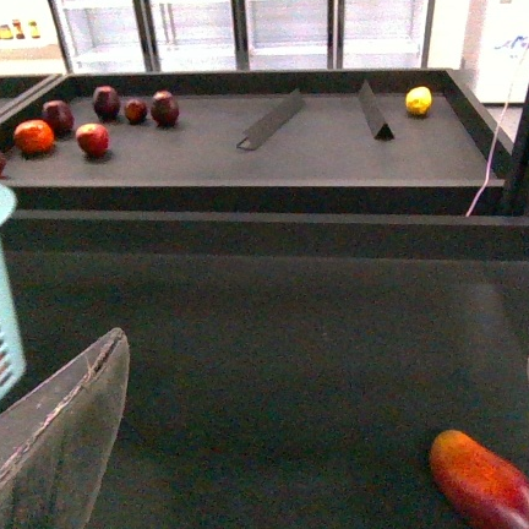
In this camera frame, is the elongated orange-red fruit at 486,480 above or below where the gripper is pointing, i.e. should it move up or down? Reply in plain English. That's a move down.
Distance from the jaw tips to the elongated orange-red fruit at 486,480 along the approach axis? Reply in plain English. Something like 194 millimetres.
Which way is the elongated orange-red fruit at 486,480 from the fingertips, left or right, and how far? Reply in plain English. It's 171 millimetres to the right.
